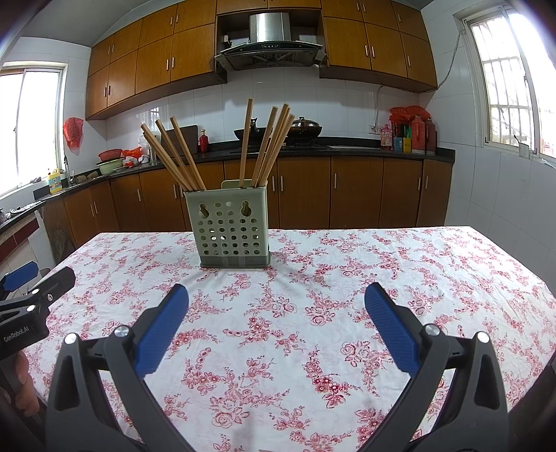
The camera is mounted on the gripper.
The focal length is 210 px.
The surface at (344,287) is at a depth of 31cm.
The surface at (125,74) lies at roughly 124cm from the camera.
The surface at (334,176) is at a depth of 144cm.
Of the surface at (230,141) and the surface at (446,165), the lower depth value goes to the surface at (446,165).
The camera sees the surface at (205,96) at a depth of 171cm.
